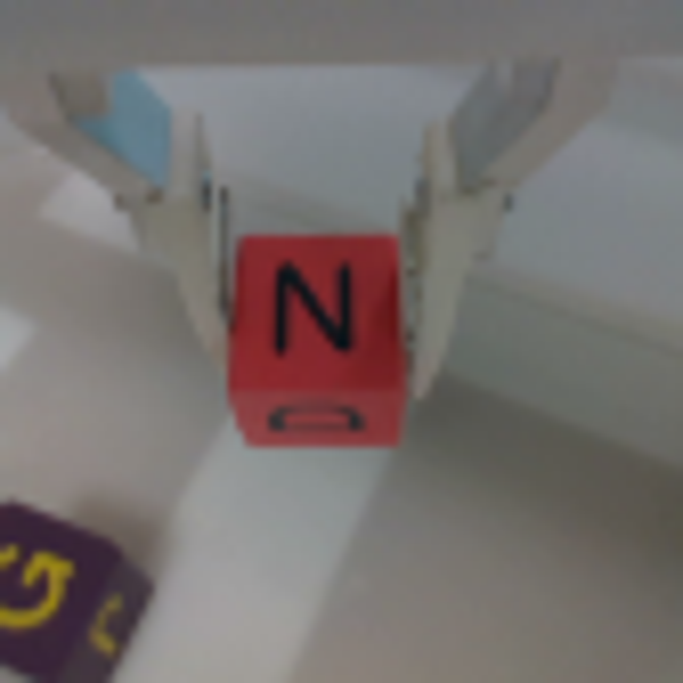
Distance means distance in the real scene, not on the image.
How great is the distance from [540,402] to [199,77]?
0.156 m

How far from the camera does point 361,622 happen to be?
22.4cm

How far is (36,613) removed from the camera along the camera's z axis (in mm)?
193

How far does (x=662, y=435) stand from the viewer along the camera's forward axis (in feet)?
0.811

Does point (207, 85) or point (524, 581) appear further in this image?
point (207, 85)

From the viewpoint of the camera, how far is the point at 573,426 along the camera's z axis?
0.253m

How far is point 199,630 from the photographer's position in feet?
0.732

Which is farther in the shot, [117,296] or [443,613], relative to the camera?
[117,296]

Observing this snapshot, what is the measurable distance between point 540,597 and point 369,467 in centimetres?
5.8

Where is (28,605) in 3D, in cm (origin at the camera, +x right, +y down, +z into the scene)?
(-7.2, 5.9, 19.4)

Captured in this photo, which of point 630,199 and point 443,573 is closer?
point 443,573

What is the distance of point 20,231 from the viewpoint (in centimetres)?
29.5

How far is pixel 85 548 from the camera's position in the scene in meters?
0.201

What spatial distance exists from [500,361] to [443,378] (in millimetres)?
19

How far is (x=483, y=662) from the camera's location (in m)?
0.218

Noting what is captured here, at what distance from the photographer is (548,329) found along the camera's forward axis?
0.271 m

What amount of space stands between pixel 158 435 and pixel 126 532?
0.099 feet

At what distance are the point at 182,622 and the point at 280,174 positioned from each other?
0.151 meters

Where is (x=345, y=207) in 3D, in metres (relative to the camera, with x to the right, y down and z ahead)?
(-0.001, -0.046, 0.289)

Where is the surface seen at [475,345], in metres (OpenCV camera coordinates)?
(0.040, 0.001, 0.269)

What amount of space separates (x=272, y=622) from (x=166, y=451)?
0.059m
